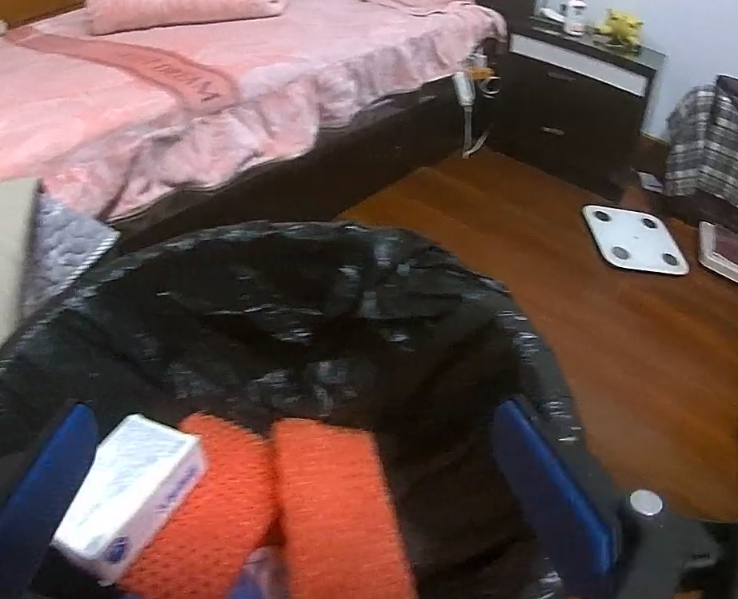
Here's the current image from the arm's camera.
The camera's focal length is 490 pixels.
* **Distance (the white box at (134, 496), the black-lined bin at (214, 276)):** 163 mm
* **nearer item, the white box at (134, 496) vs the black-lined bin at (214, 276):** the white box
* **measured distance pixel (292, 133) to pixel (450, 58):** 679 mm
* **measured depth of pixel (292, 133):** 997 mm
